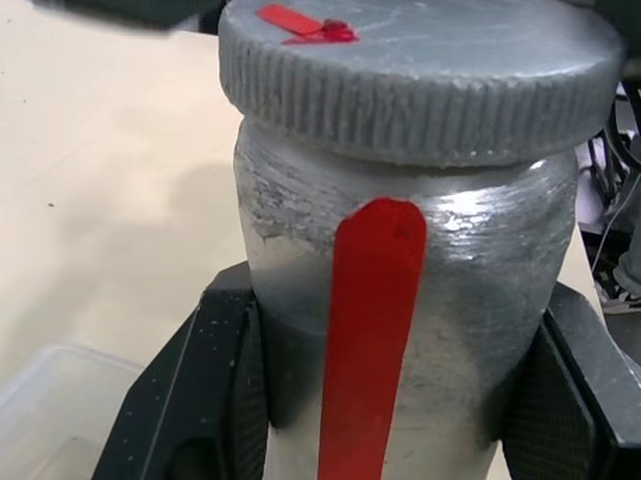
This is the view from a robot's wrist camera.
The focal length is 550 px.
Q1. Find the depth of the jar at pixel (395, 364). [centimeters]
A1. 6.4 centimeters

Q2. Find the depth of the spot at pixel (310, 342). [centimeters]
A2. 6.7 centimeters

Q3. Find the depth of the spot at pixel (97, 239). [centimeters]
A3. 33.8 centimeters

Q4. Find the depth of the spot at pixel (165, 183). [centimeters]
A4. 39.2 centimeters

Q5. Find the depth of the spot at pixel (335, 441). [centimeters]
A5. 7.2 centimeters

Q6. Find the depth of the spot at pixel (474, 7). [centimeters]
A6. 7.0 centimeters

